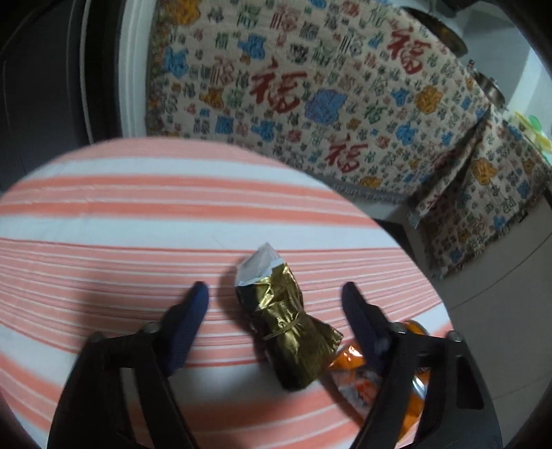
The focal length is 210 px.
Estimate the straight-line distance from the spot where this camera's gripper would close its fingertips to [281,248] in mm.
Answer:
45

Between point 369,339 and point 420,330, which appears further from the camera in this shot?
point 420,330

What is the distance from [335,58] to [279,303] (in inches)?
18.65

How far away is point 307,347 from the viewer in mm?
101

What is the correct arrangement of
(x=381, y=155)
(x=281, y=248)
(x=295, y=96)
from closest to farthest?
(x=281, y=248) → (x=295, y=96) → (x=381, y=155)

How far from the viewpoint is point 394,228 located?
942 mm

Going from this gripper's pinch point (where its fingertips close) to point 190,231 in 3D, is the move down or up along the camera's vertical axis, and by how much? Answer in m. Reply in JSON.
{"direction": "up", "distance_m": 0.032}

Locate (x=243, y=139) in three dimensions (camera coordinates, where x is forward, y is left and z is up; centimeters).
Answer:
(50.7, 7.7, 22.5)

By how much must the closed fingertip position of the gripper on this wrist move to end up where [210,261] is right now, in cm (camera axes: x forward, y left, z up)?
(1.5, 4.5, 1.1)

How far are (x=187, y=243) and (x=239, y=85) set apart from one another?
0.404m

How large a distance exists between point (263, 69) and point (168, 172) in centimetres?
34.2

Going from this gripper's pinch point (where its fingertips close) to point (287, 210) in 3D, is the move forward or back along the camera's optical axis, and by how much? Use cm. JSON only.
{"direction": "forward", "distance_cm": 6.9}

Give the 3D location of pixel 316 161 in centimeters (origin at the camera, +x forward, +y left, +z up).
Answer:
(57.6, -12.1, 18.8)

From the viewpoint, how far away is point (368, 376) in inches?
3.44

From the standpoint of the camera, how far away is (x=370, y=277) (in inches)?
7.13

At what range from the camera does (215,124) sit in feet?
1.521

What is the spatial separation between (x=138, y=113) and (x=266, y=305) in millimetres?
527

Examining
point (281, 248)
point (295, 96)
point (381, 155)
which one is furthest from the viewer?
point (381, 155)

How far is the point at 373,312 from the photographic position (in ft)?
0.262

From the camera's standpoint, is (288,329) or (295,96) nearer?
(288,329)

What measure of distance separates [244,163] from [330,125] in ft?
1.188

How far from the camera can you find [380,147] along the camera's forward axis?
0.533 m

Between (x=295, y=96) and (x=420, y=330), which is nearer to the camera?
(x=420, y=330)

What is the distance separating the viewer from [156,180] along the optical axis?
0.173 meters

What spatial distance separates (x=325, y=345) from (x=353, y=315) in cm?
3.4

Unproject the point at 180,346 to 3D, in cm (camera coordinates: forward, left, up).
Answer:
(6.8, 3.7, -4.7)

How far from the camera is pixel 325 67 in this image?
1.153 feet
